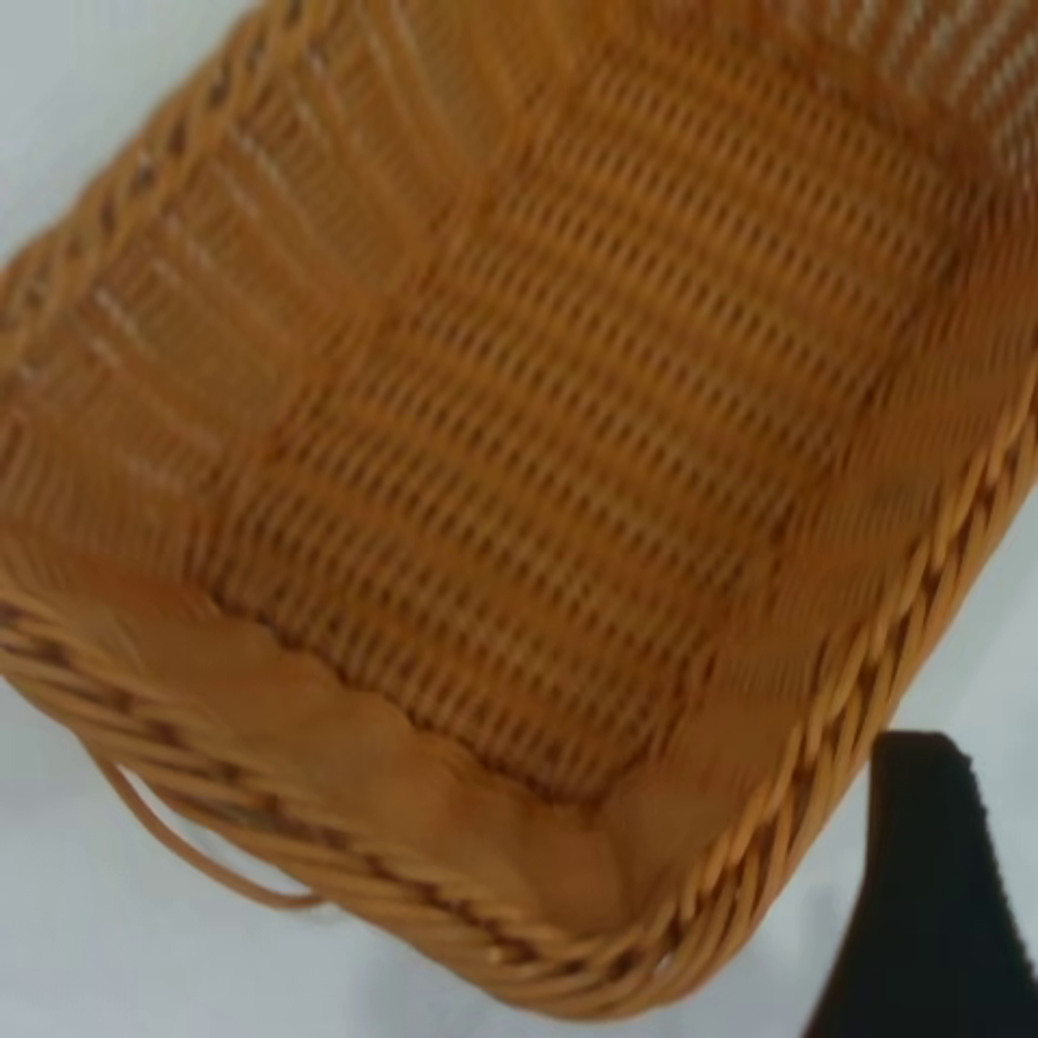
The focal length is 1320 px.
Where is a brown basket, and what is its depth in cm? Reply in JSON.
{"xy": [535, 398], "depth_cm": 40.9}
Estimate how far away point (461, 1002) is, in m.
0.361
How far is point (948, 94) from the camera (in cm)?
41.9
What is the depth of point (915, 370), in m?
0.397
